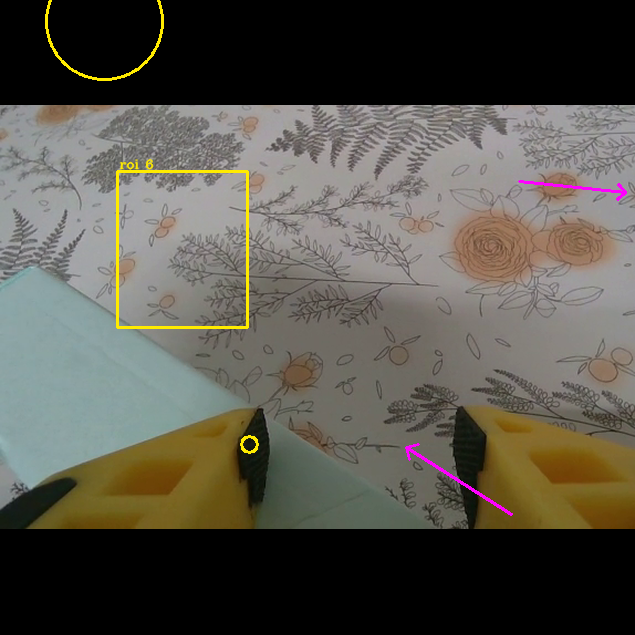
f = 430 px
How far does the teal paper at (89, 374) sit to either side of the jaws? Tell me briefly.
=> Something like 7.3 cm to the left.
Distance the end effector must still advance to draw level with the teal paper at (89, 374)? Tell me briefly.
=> The teal paper at (89, 374): 2.3 cm.
